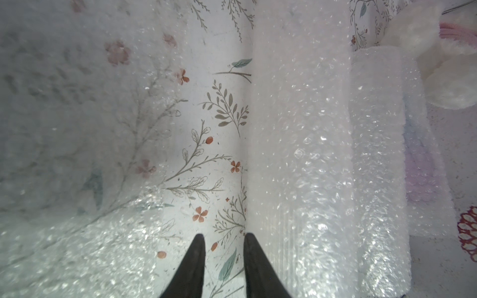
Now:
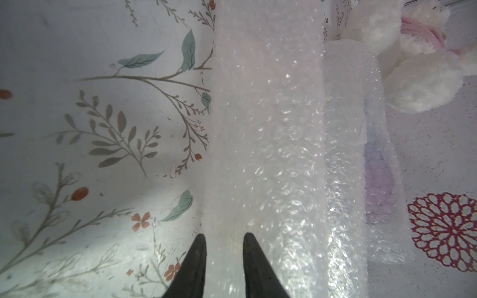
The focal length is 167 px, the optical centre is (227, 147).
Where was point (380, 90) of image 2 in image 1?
[419, 87]
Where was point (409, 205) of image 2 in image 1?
[463, 215]
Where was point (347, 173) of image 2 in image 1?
[388, 148]
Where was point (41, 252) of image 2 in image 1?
[191, 170]
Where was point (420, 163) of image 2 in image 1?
[475, 170]
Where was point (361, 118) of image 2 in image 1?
[399, 105]
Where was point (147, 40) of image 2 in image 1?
[245, 50]
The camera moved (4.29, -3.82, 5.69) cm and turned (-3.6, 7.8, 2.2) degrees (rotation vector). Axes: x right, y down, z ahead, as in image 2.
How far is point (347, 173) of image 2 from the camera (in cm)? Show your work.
In image 1: (388, 148)
Lens distortion: small
Corrected for the turn = (388, 148) rotated by (3.6, -7.8, -2.2) degrees = (349, 133)
Disparity in y = 133 - 173 = -40 px
Pixels from centre = 133 - 147 = -14 px
Depth = (focal length × move down - pixels from centre × move ahead) / disparity = (167 × (-3.82) - (-14) × 5.69) / (-40) = (-637.94 - (-79.66)) / (-40) = -558.28 / (-40) = 14.0 cm
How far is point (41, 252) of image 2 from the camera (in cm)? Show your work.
In image 1: (191, 170)
Lens distortion: small, but non-square pixels can throw off triangulation
Depth by eye ≈ 8.3 cm
